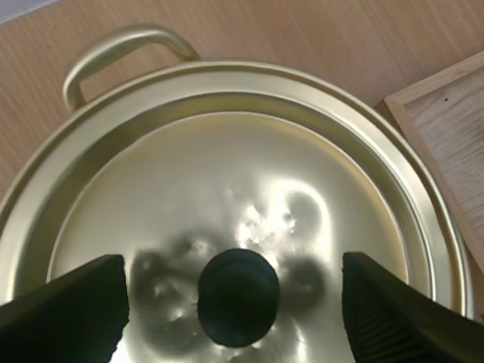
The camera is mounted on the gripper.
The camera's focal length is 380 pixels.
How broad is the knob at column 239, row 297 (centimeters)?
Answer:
Something like 2.6 centimeters.
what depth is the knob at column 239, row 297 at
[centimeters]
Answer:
Depth: 12.1 centimeters.
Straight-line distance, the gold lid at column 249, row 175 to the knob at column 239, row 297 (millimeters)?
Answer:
They're about 46 millimeters apart.
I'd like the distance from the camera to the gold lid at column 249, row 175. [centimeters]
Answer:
Roughly 14.7 centimeters from the viewpoint.
